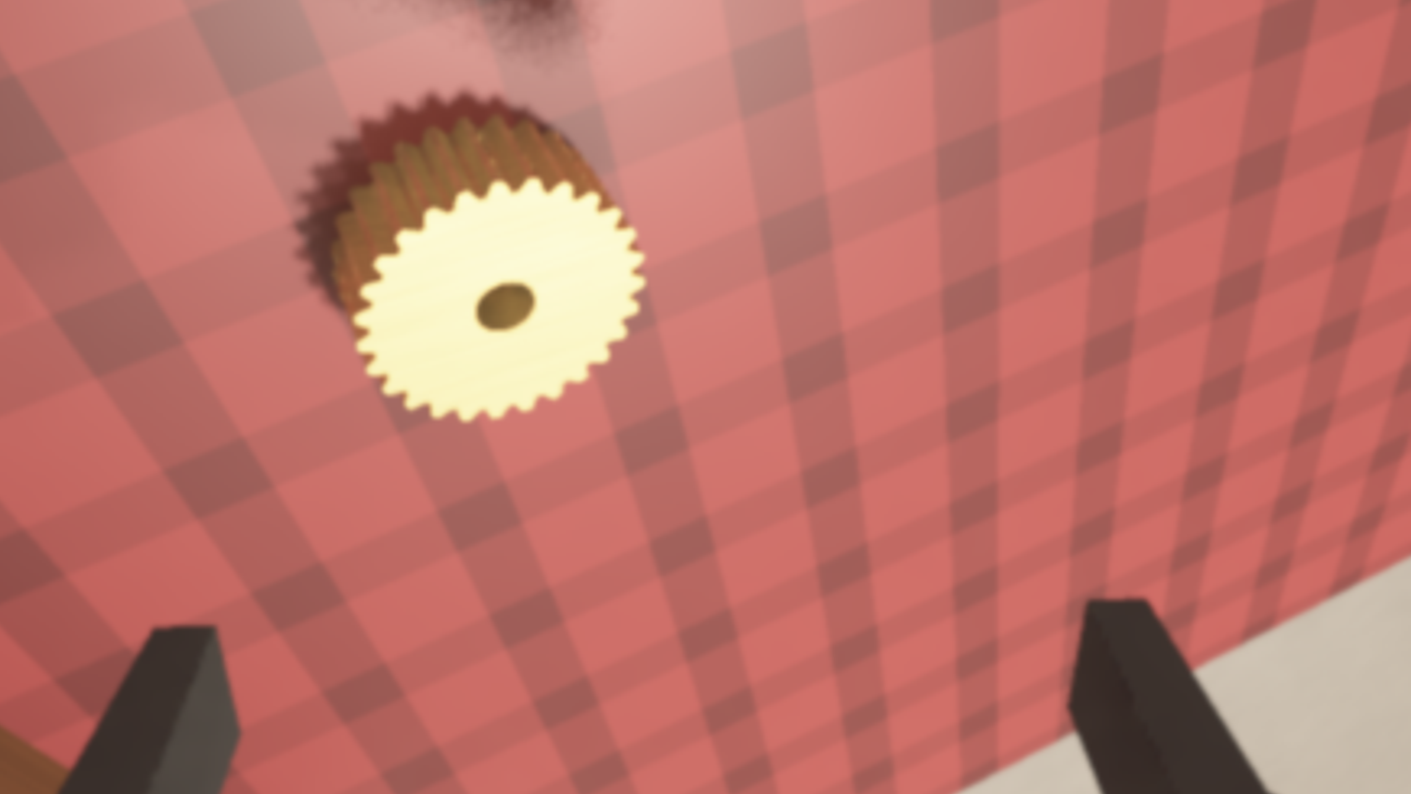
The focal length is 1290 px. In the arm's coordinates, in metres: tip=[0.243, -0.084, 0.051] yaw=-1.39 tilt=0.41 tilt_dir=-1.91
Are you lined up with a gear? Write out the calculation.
Gear: pixel (473, 239)
Going straight down, the gripper lands at: (475, 281)
Error right in the image ≈ 0.000 m
Error up in the image ≈ 0.008 m
Image right, in the arm's axes = (cos(yaw), sin(yaw)) = (cos(-1.39), sin(-1.39)) = (0.180, -0.984)
Image up, in the arm's axes = (-sin(yaw), cos(yaw)) = (0.984, 0.180)
Move = error right × image right + error up × image up = 0.000 × (0.180, -0.984) + 0.008 × (0.984, 0.180) = (0.008, 0.001) m
New position = tip + move = (0.243, -0.084) + (0.008, 0.001) = (0.251, -0.083) m
Length of the move = √(0.008² + 0.001²) = 0.008 m
Lined up (within 0.02 m)? 0.008 < 0.02, so yes
